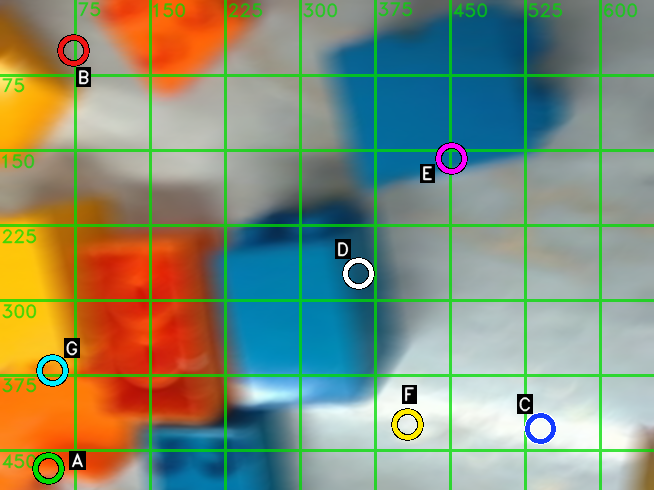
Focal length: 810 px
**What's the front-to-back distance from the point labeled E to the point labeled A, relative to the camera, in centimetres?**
7.3cm

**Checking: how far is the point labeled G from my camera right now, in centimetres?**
23.1cm

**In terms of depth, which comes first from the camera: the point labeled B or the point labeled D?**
The point labeled D

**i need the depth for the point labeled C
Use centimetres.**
20.8cm

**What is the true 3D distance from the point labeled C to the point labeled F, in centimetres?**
3.4cm

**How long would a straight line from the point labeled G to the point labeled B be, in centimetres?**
9.1cm

